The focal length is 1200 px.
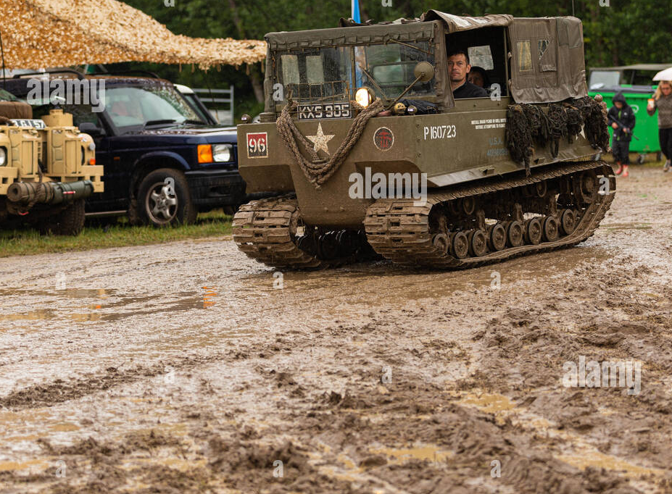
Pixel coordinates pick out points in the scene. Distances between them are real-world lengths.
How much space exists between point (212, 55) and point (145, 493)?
19118mm

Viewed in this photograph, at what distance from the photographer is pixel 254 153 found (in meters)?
12.2

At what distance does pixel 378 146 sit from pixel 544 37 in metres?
3.28

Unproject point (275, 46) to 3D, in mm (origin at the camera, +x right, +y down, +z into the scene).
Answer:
(-637, -2098, 12606)

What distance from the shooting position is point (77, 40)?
22006 millimetres

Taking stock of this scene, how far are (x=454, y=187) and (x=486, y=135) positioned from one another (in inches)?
27.3

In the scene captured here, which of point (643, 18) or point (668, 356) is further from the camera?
point (643, 18)

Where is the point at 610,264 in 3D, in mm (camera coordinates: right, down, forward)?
(2694, 175, 11722)

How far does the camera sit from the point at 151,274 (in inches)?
491

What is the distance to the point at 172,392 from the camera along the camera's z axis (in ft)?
22.9

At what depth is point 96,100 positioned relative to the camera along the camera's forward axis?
59.0ft

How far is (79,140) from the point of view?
54.0 feet

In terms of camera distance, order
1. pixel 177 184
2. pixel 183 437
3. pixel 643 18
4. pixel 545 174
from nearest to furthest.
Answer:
pixel 183 437 → pixel 545 174 → pixel 177 184 → pixel 643 18

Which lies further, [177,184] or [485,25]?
[177,184]

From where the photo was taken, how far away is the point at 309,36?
40.5ft

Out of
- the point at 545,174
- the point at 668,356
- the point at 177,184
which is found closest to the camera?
the point at 668,356

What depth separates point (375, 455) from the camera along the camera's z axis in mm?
5582

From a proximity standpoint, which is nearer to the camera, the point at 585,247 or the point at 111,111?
the point at 585,247

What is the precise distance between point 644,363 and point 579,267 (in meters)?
4.40

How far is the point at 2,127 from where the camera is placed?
16.0 m

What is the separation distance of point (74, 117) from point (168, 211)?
2086 millimetres

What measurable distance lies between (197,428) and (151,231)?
10935 millimetres

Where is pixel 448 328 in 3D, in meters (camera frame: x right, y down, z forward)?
(0.81, 0.59, 8.68)
